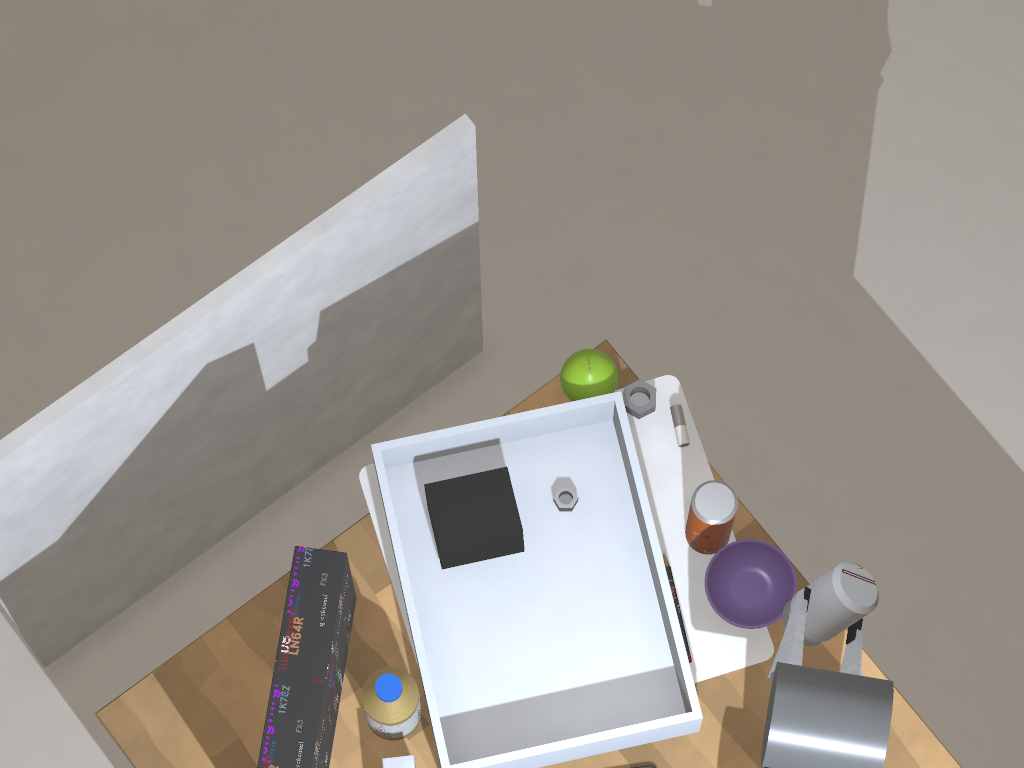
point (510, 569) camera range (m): 3.30
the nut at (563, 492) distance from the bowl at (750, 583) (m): 0.24
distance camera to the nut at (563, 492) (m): 3.33
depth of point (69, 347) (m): 4.10
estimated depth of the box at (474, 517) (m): 3.25
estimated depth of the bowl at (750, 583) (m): 3.30
